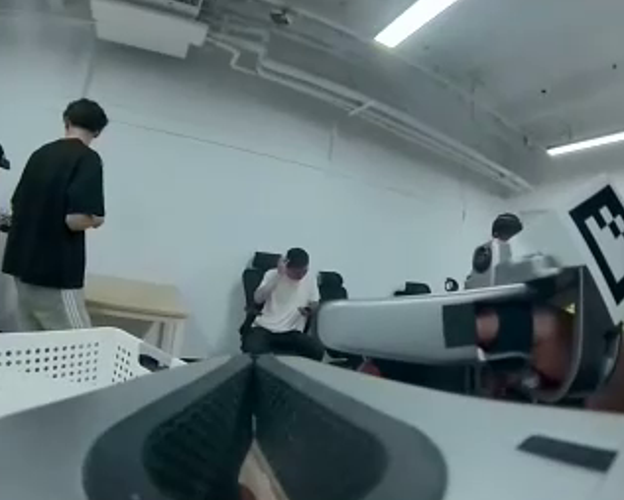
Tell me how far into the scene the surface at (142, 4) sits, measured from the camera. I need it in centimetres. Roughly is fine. 159
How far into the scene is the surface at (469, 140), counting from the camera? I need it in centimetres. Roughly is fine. 425
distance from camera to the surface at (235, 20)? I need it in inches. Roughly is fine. 82
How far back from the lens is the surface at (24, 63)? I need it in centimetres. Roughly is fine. 161
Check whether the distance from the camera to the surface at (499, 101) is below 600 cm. yes
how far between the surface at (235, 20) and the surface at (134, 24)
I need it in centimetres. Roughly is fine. 88
